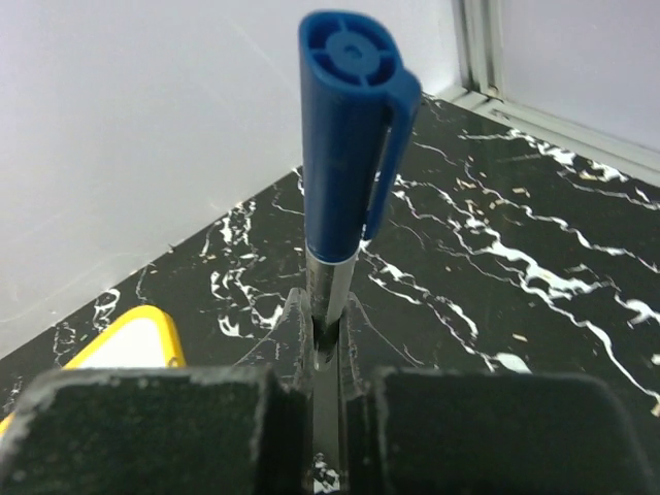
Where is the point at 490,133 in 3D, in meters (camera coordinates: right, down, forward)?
(0.132, -0.100, 0.340)

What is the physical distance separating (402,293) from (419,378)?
0.765ft

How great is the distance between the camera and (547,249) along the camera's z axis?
0.249 metres

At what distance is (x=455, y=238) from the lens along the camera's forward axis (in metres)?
0.279

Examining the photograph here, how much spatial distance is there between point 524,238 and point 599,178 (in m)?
0.071

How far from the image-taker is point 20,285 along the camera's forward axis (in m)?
0.345

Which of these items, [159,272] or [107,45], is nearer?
[107,45]

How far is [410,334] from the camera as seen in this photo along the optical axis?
0.796 ft

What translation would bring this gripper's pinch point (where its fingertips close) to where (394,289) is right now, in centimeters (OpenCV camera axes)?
(4.2, 0.5, 12.0)

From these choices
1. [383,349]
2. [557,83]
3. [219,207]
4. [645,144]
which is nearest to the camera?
[383,349]

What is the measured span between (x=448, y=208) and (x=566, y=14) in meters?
0.170

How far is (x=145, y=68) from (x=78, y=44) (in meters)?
0.043

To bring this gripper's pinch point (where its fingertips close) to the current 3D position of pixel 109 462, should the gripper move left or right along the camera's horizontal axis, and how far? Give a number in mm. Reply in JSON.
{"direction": "left", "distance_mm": 16}

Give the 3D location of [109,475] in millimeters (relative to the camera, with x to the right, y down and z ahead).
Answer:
(-17, 17, 30)

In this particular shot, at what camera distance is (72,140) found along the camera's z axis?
303 millimetres

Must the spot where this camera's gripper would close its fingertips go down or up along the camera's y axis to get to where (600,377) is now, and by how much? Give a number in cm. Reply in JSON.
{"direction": "down", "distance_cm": 4.1}

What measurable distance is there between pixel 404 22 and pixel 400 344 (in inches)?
11.93

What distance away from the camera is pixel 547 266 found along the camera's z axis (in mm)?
241

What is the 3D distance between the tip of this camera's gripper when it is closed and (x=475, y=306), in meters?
0.126

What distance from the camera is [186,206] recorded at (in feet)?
1.241

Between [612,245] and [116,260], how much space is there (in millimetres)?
393

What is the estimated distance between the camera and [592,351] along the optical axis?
0.659 ft

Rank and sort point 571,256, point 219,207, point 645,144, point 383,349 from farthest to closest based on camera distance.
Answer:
point 219,207 → point 645,144 → point 571,256 → point 383,349

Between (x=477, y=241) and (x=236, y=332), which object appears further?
(x=236, y=332)

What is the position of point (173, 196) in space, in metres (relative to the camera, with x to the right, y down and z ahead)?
(-0.146, -0.050, 0.367)

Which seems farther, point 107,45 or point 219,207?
point 219,207

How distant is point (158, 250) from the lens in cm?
38.8
